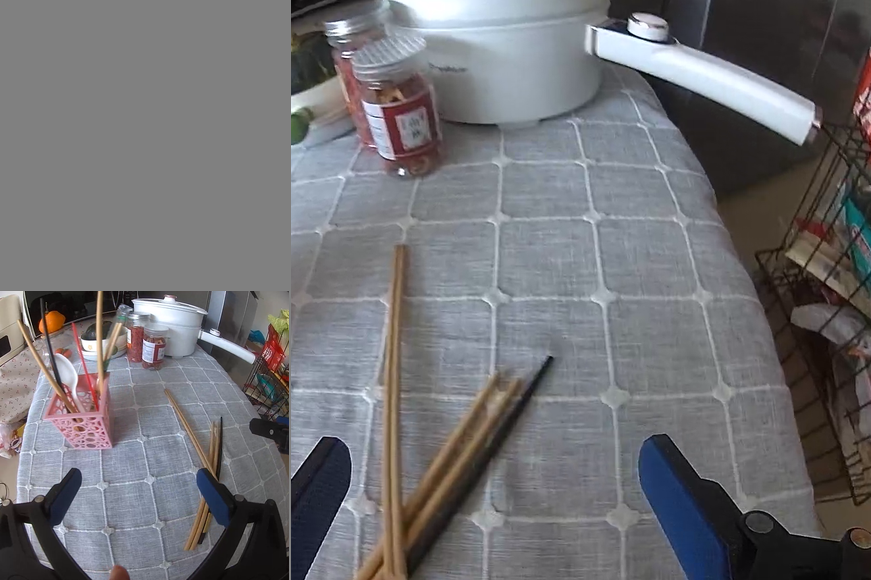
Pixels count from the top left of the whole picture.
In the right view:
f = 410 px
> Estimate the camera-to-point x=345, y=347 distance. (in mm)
229
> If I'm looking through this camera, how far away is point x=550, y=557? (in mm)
175
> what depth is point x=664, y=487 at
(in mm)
96
